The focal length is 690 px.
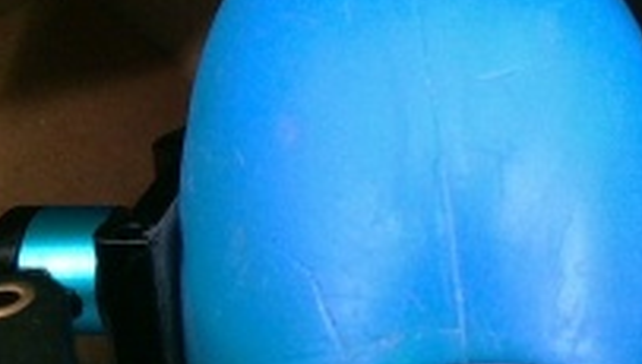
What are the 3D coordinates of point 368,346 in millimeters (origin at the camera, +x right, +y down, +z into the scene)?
(5, 16, 68)

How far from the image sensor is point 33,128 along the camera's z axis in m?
0.132

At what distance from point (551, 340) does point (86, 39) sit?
151mm

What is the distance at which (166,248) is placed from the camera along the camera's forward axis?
0.084 meters

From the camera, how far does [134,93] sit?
17.6cm

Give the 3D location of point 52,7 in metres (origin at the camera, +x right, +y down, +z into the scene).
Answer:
(-0.070, -0.045, 0.181)

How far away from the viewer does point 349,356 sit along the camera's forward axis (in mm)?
68

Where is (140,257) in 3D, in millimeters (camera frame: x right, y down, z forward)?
(-21, 9, 81)

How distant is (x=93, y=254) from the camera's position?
0.269ft

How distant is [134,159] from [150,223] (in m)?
0.070

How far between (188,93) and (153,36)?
0.97 inches

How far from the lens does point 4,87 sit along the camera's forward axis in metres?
0.136

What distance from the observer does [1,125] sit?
0.413ft

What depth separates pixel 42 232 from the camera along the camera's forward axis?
83 millimetres

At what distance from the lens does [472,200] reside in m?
0.069
